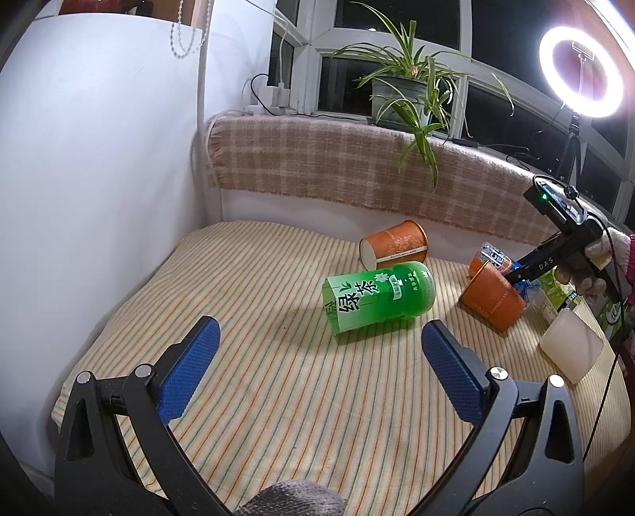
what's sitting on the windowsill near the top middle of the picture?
it's a potted plant with long, thin green leaves.
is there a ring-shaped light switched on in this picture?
yes, there's a glowing ring light.
Need depth of the point at (495,108) from the camera. [centimeters]
80.6
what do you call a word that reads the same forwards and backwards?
it's called a palindrome.
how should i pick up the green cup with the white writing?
grip it gently around the sides so it doesn't crush
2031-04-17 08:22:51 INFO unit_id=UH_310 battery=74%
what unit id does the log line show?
UH_310
